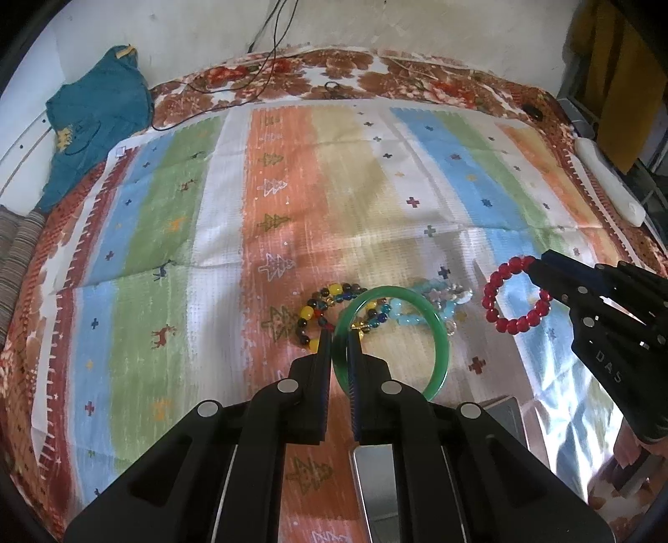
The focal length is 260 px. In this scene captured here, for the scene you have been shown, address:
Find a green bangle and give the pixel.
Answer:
[439, 330]

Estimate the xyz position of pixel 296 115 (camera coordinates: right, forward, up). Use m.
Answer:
(-0.086, 0.449, 0.328)

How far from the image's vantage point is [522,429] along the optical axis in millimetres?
140

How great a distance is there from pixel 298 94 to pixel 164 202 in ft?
1.381

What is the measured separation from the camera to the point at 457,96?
0.579 metres

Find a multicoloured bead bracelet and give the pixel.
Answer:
(317, 305)

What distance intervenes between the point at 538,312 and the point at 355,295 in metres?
0.175

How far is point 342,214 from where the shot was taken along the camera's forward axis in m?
0.319

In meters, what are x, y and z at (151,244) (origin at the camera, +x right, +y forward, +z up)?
(-0.256, 0.281, 0.043)

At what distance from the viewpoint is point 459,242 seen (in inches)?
11.91

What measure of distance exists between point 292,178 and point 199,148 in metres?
0.220

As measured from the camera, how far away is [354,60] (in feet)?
1.895

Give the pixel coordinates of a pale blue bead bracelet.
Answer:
(434,299)

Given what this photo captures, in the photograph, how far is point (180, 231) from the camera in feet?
0.962

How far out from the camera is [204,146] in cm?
38.9

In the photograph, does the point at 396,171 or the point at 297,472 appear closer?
the point at 297,472

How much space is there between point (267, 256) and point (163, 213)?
195 mm

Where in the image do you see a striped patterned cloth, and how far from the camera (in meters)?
[292, 201], 0.329 meters

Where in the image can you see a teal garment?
(96, 121)

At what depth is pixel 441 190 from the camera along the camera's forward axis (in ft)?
1.163

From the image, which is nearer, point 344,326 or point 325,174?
point 344,326
